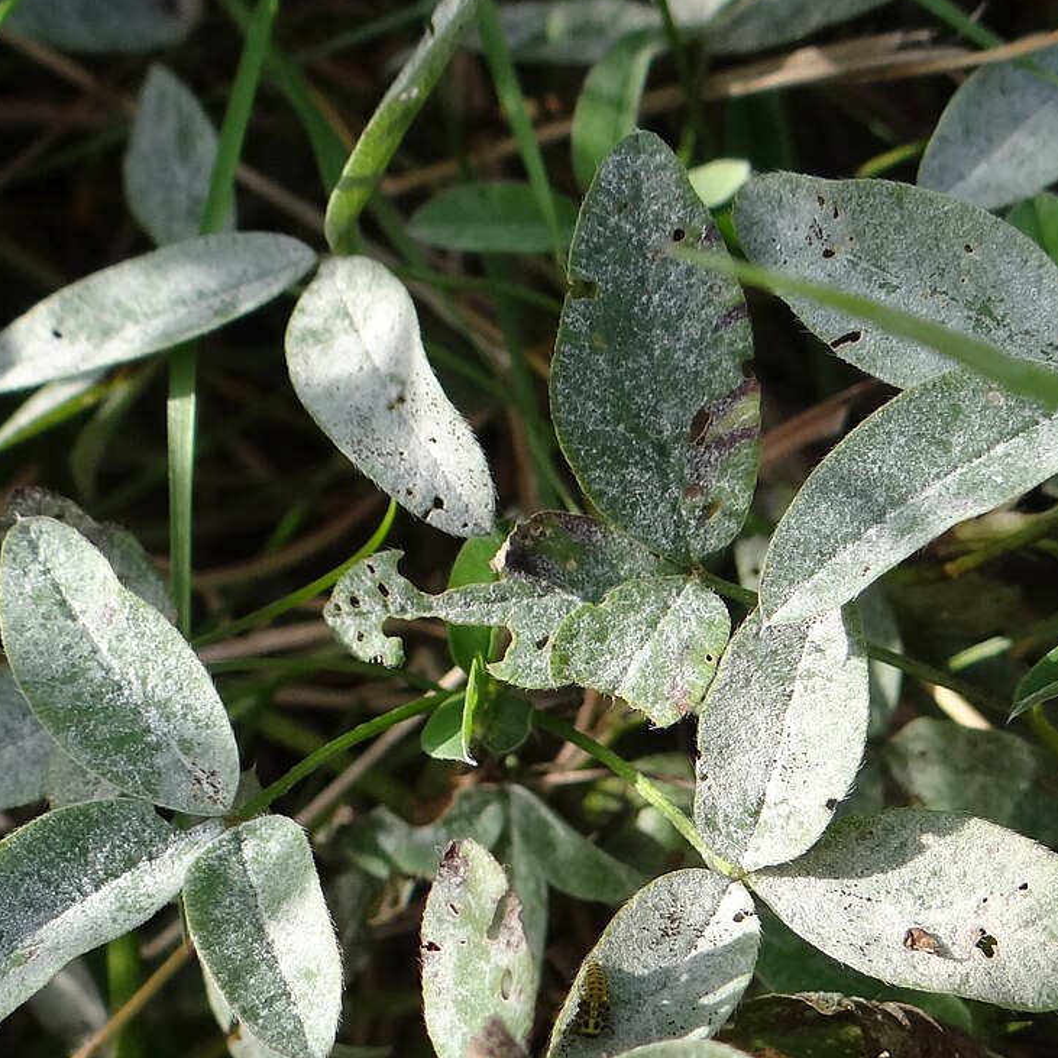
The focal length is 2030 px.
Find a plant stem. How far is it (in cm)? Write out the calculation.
Location: (337, 750)
Endpoints: (235, 815), (455, 691)
Size in pixels = sqrt((455 - 235)^2 + (815 - 691)^2) = 253 px
Real size ≈ 2.4 cm
Depth = focal length * real size / size in pixels = 2030 * 2.4 / 253 = 19.3 cm
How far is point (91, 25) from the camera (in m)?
0.245
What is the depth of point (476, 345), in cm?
24.2
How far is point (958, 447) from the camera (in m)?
0.171
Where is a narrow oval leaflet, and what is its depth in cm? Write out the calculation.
Location: (656, 361)
Endpoints: (628, 138), (679, 560)
Size in pixels = sqrt((679 - 628)^2 + (560 - 138)^2) = 425 px
Real size ≈ 3.8 cm
Depth = focal length * real size / size in pixels = 2030 * 3.8 / 425 = 18.2 cm
